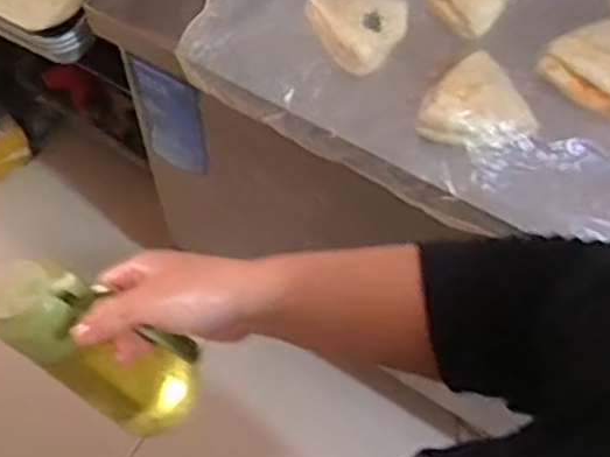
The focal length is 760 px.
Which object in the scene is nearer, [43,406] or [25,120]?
[43,406]

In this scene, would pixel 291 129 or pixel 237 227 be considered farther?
pixel 237 227

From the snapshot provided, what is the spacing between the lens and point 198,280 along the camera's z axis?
1.461 ft

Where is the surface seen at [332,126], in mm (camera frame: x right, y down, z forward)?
(25, -94, 697)

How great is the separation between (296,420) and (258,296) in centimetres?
96.8

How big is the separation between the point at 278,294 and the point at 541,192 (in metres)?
0.318

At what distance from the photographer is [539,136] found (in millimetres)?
686

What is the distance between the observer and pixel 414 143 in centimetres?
69.0

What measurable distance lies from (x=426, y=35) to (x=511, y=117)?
0.367 feet

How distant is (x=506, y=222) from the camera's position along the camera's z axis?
0.679m

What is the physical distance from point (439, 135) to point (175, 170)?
48.4 cm

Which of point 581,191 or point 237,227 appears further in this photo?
point 237,227

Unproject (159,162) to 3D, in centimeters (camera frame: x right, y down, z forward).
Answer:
(-20.8, -9.4, 105.9)

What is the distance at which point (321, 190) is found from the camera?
838mm

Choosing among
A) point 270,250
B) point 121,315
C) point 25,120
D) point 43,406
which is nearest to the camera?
point 121,315

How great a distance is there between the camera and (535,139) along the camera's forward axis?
682mm

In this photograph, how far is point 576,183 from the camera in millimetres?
671

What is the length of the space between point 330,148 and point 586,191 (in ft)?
0.719

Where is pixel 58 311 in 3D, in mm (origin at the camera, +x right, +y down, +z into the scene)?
(-161, 55, 482)

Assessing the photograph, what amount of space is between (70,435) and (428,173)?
1.006m

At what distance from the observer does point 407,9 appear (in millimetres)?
730

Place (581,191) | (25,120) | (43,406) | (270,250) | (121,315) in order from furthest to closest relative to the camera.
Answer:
(25,120), (43,406), (270,250), (581,191), (121,315)

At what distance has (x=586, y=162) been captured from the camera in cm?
67.2
